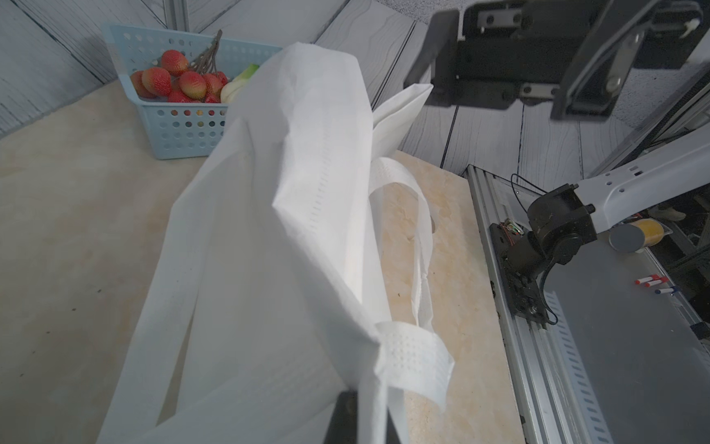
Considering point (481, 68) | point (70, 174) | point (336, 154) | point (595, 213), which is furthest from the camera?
point (595, 213)

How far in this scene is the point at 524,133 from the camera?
2.237 feet

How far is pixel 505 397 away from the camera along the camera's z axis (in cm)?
33.6

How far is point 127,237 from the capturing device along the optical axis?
0.295 m

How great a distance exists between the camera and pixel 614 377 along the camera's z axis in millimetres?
423

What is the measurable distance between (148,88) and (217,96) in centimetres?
9.5

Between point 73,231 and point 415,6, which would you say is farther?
point 415,6

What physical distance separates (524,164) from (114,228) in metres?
0.842

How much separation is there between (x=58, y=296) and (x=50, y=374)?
67 mm

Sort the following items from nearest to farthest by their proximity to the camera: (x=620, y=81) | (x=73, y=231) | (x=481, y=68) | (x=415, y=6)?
(x=620, y=81), (x=481, y=68), (x=73, y=231), (x=415, y=6)

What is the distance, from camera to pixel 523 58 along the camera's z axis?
21.1cm

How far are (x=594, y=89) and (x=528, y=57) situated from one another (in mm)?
58

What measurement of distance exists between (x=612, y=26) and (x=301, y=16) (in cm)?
56.1

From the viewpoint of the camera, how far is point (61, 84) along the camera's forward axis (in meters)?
0.380

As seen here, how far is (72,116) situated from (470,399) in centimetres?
62.7

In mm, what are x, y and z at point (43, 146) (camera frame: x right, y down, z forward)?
(-378, -85, 333)

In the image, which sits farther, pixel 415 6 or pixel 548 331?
pixel 415 6

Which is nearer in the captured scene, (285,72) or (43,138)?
(285,72)

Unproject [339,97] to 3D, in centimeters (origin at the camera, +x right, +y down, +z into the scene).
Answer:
(-0.8, -5.8, 14.1)

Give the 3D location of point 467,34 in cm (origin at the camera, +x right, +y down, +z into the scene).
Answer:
(9.0, -13.9, 23.1)

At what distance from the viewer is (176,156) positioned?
388mm

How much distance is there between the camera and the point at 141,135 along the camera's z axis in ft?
1.302

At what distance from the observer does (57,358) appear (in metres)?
0.213
